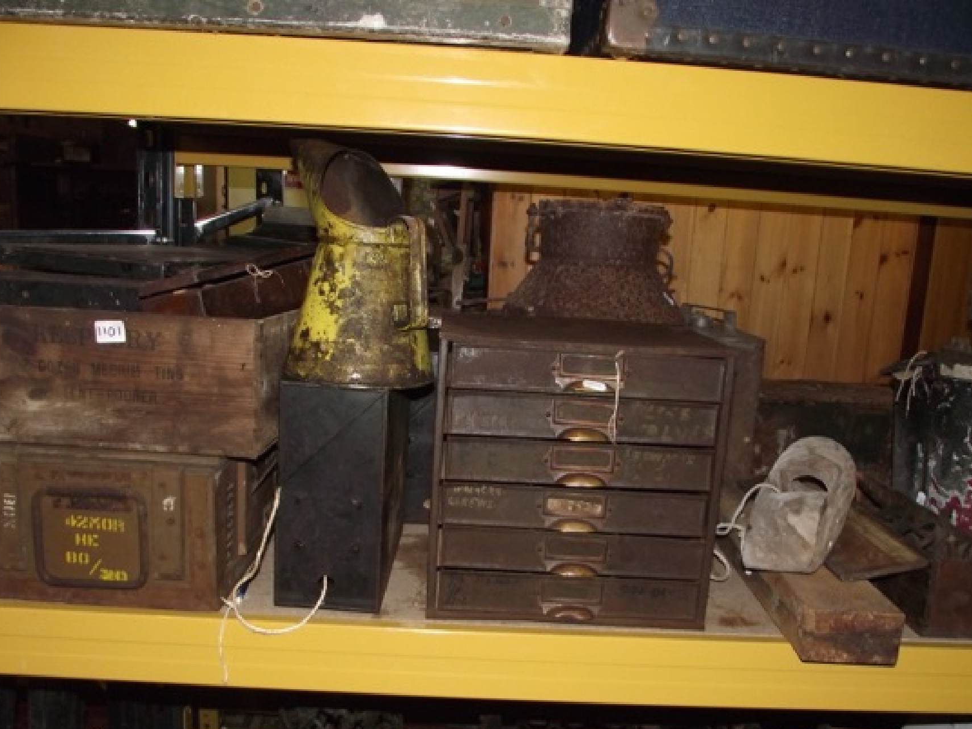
whats closer to the camera the old wooden box at (111, 376) or the metal canister at (597, 261)
Tell me briefly.

the old wooden box

Tell me the width of the black metal chute box at (339, 494) in the real world. Answer in a sentence.

It's about 0.5 feet across.

Need depth of the stacked metal boxes at (576, 470) from the camera. Tell me briefly.

Maybe 4.2 feet.

distance from camera to the black metal chute box at (339, 494)? Answer in a sentence.

The camera is 4.2 feet from the black metal chute box at (339, 494).

What would you say the width of the stacked metal boxes at (576, 470) is? Tell me briefly.

Around 1.2 feet, I'd say.

